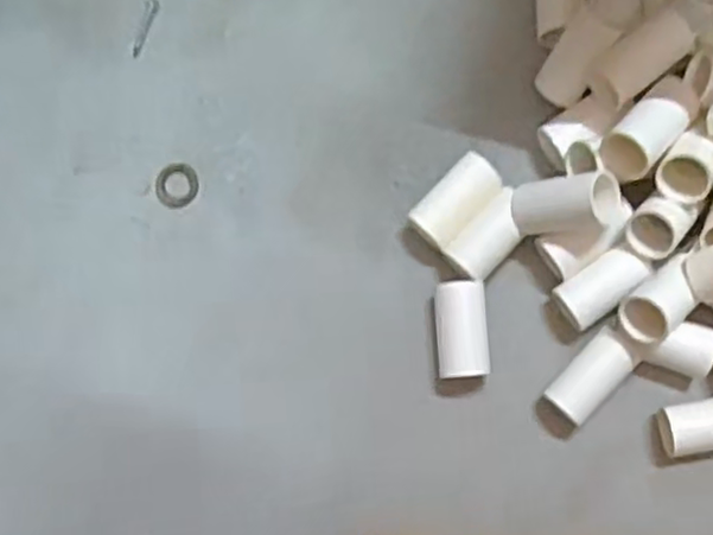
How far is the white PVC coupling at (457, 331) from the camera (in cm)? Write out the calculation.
Opposite edges: (456, 280), (464, 381)
True span ≈ 5.9 cm
Span in the image = √((464 − 456)² + (381 − 280)²) = 101 px
Focal length ≈ 790 px
Distance from the camera = focal length × true span ÷ span in the image = 790 × 5.9 ÷ 101 = 46.1 cm
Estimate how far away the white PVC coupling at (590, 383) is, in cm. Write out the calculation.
Opposite edges: (627, 338), (556, 416)
True span ≈ 6.0 cm
Span in the image = √((627 − 556)² + (416 − 338)²) = 105 px
Distance from the camera = focal length × true span ÷ span in the image = 790 × 6.0 ÷ 105 = 45.1 cm
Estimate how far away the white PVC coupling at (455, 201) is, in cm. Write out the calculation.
Opposite edges: (491, 163), (420, 237)
True span ≈ 6.0 cm
Span in the image = √((491 − 420)² + (237 − 163)²) = 103 px
Distance from the camera = focal length × true span ÷ span in the image = 790 × 6.0 ÷ 103 = 46.0 cm
